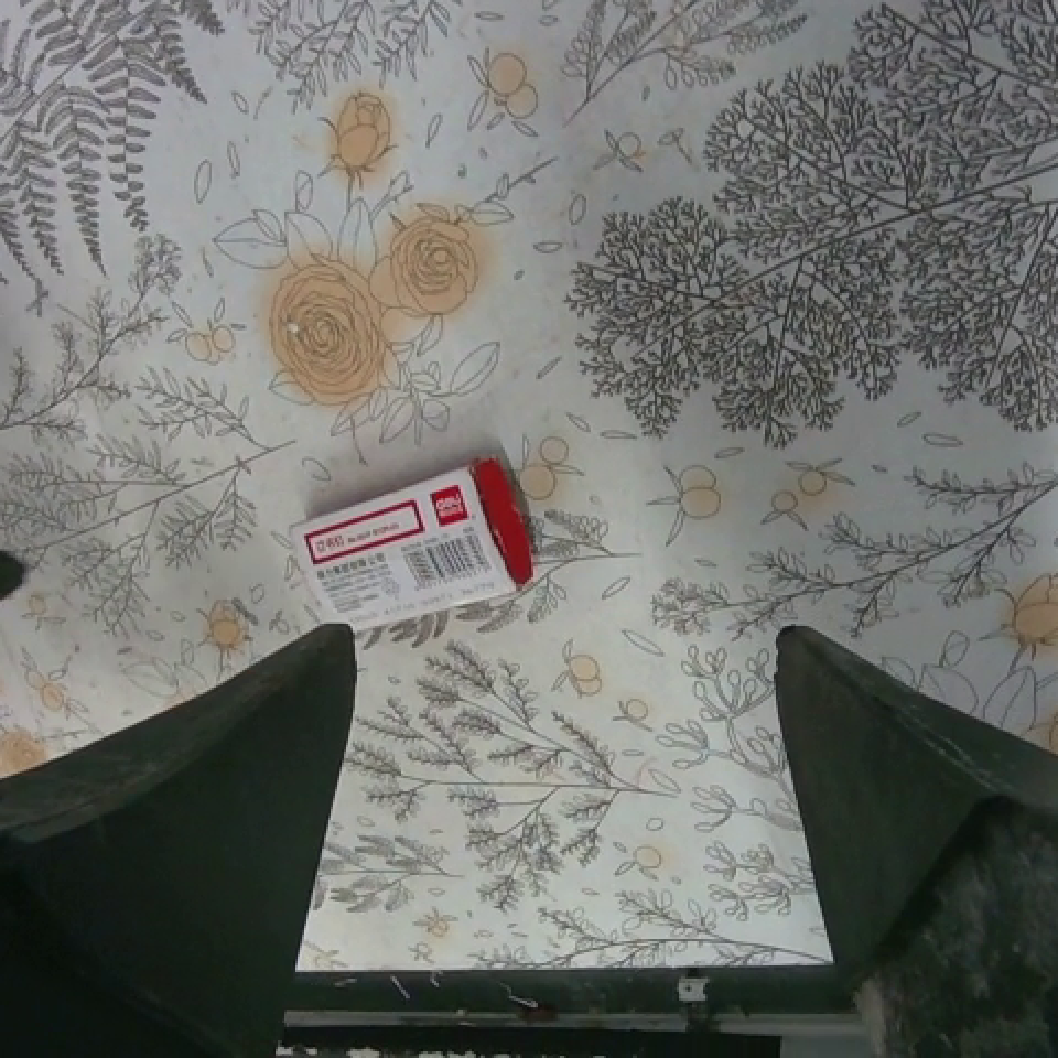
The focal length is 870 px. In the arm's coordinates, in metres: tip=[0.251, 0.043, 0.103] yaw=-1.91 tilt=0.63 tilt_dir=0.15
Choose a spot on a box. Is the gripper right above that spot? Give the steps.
Box: pixel (435, 545)
Going straight down, the gripper lands at: (683, 497)
Gap right in the image ≈ -0.068 m
Gap up in the image ≈ -0.015 m
Image right, in the arm's axes = (cos(yaw), sin(yaw)) = (cos(-1.91), sin(-1.91)) = (-0.333, -0.943)
Image up, in the arm's axes = (-sin(yaw), cos(yaw)) = (0.943, -0.333)
Move = gap right × image right + gap up × image up = -0.068 × (-0.333, -0.943) + (-0.015) × (0.943, -0.333) = (0.008, 0.069) m
Target = tip + move = (0.251, 0.043) + (0.008, 0.069) = (0.259, 0.112) m
Length of the move = √(0.008² + 0.069²) = 0.069 m
Lined up (within 0.02 m)? 0.069 ≥ 0.02, so no
